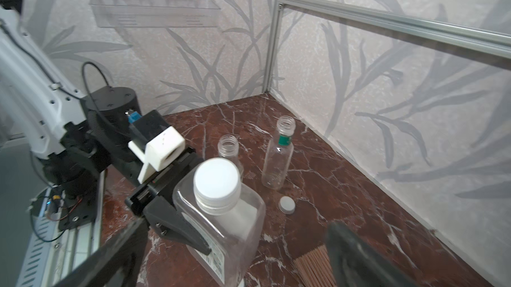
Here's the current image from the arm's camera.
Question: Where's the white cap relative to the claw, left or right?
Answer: Left.

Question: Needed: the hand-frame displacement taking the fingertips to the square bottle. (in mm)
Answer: 1 mm left, 61 mm down, 41 mm forward.

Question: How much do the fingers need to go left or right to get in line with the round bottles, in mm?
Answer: 107 mm right.

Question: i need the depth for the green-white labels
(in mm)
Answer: About 443 mm.

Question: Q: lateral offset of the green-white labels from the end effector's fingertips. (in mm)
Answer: 114 mm right.

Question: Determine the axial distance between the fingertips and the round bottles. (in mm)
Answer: About 318 mm.

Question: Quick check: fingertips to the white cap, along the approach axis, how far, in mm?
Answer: About 56 mm.

